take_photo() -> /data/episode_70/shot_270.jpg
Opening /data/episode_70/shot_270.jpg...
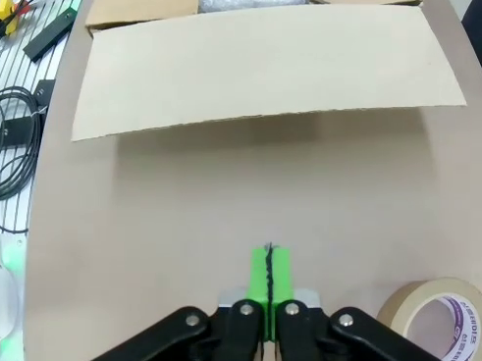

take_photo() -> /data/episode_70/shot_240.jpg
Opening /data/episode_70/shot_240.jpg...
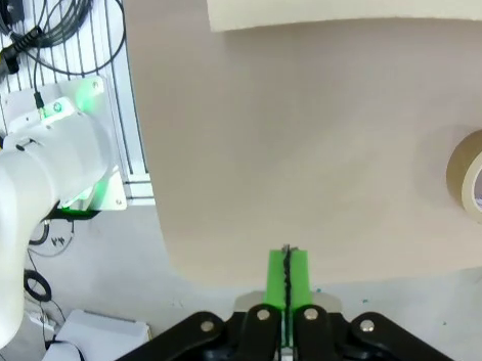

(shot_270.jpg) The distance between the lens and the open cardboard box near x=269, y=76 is 11 inches.
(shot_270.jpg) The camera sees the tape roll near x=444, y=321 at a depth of 12 inches.
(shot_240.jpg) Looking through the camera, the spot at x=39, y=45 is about 21 inches away.
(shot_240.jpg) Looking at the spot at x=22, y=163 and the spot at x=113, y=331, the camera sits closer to the spot at x=22, y=163.
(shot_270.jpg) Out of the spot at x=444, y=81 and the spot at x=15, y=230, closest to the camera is the spot at x=444, y=81.
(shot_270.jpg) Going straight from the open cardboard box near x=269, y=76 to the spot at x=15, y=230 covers 20 inches.
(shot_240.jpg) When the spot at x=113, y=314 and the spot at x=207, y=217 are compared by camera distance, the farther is the spot at x=113, y=314.
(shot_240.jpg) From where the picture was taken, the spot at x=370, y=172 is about 17 inches away.
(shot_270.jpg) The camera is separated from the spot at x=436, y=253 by 13 inches.
